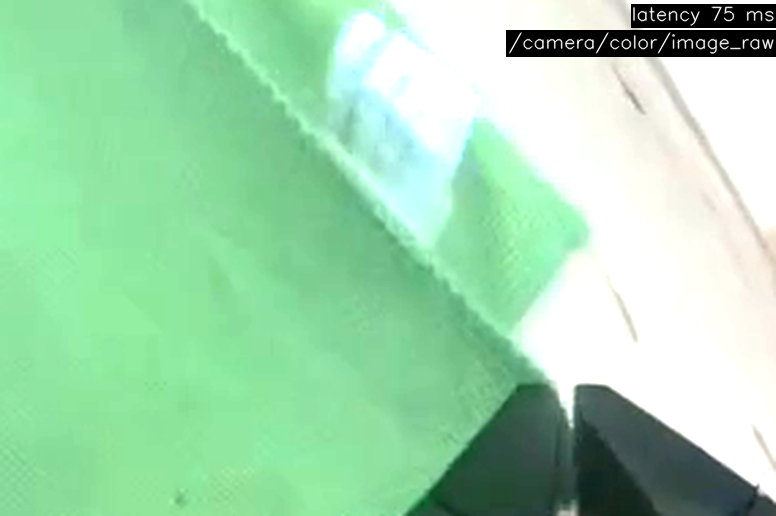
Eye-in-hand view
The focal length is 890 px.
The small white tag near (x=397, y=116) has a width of 4.4 cm.
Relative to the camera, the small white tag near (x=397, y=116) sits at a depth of 21.4 cm.
